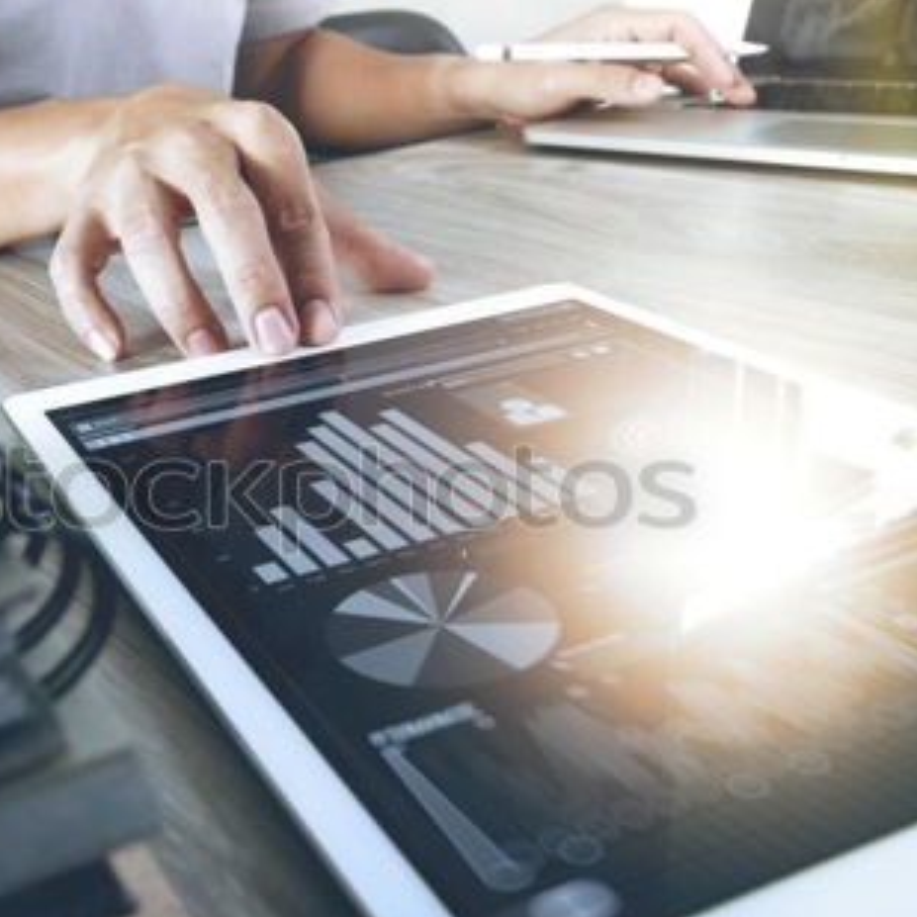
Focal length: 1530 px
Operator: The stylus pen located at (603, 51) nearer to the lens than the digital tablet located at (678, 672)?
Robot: No
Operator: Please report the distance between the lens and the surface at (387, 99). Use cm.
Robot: Maybe 94.2 centimeters.
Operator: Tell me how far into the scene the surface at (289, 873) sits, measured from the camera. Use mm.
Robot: Depth: 274 millimeters.
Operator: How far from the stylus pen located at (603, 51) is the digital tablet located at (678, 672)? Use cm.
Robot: It comes to 60.2 centimeters.
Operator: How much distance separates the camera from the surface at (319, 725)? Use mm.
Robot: The surface at (319, 725) sits about 292 millimeters away.
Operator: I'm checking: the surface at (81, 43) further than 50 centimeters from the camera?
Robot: Yes
